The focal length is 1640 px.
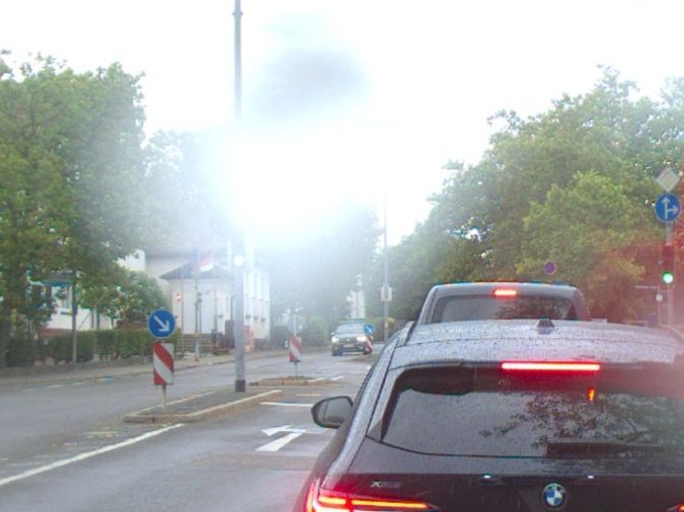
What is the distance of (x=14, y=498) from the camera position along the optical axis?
47.4ft

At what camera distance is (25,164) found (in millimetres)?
56492

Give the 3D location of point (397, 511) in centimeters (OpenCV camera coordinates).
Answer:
(18, 79, 531)

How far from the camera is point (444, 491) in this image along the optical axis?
529cm

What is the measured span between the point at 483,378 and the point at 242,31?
27.9 metres

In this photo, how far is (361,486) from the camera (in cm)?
531

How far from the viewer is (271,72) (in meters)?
32.4

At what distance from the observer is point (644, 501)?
516cm

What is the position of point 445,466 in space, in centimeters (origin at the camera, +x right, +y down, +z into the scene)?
(33, 66, 532)

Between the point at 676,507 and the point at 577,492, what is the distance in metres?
0.33

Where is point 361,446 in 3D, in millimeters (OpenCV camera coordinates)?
(65, 596, 5368)

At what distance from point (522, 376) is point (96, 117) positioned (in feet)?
183

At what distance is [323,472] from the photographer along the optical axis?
535 cm

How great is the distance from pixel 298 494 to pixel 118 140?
5546 cm

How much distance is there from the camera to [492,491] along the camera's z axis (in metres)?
5.23

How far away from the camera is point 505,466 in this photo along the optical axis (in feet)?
17.2
